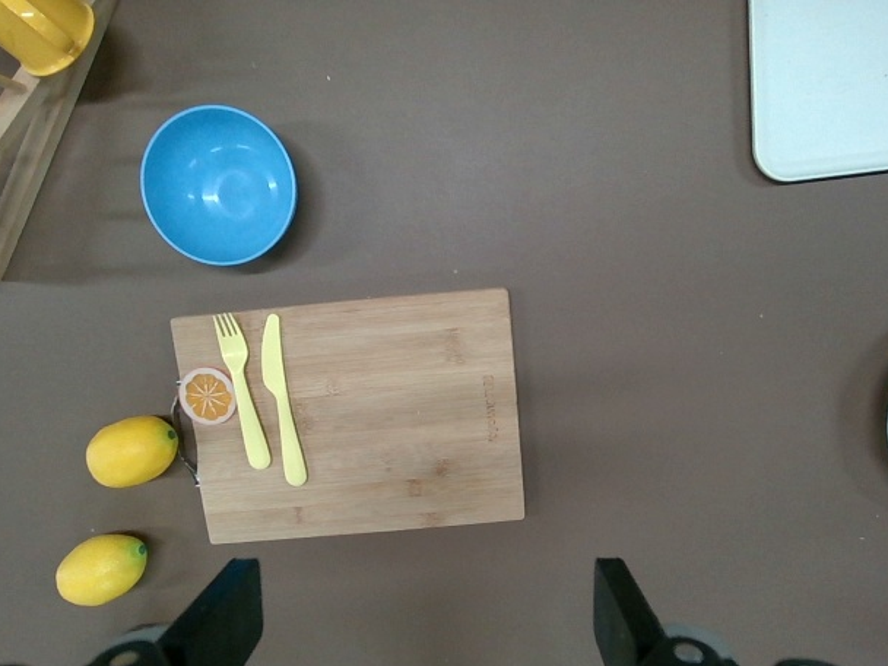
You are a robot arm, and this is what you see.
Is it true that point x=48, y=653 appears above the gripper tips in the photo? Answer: No.
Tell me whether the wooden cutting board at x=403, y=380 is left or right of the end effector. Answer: For the wooden cutting board at x=403, y=380, it's left.
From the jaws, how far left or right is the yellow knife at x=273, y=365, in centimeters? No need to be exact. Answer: Should be 18 centimeters left.
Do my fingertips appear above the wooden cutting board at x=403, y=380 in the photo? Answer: No.
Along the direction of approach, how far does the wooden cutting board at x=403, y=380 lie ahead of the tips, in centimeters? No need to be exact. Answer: Something like 40 centimeters.
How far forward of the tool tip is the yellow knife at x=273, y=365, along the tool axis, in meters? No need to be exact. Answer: It's 0.39 meters.
